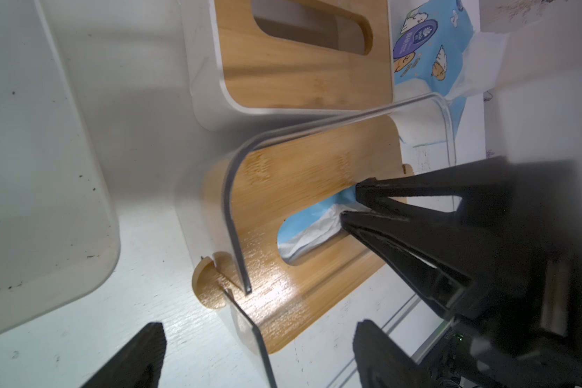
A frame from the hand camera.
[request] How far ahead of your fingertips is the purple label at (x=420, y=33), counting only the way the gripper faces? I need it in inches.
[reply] Something like 10.3 inches.
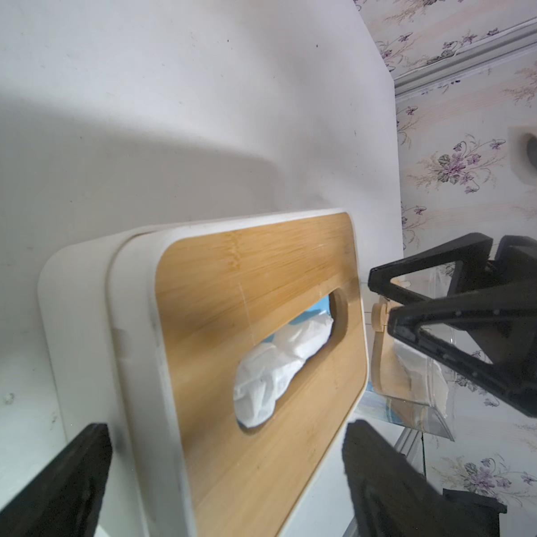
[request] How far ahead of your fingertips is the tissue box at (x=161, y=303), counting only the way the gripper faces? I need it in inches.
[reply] Something like 0.2 inches.
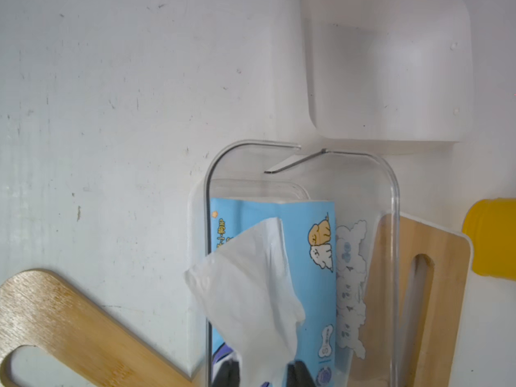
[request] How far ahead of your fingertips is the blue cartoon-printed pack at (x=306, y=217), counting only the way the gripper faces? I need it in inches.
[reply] Something like 4.5 inches.
